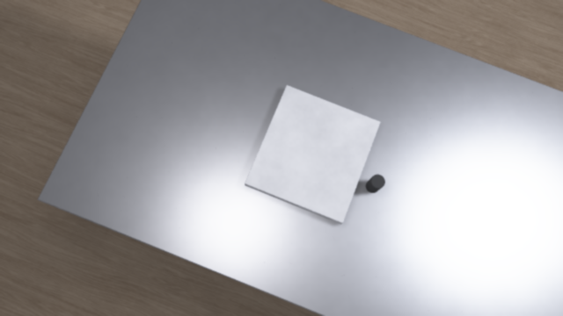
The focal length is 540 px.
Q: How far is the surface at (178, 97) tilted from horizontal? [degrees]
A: 0 degrees
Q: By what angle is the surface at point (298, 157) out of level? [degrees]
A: 0 degrees
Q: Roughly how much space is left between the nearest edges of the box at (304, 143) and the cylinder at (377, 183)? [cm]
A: 1.8cm
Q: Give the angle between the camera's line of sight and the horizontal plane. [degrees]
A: 76 degrees
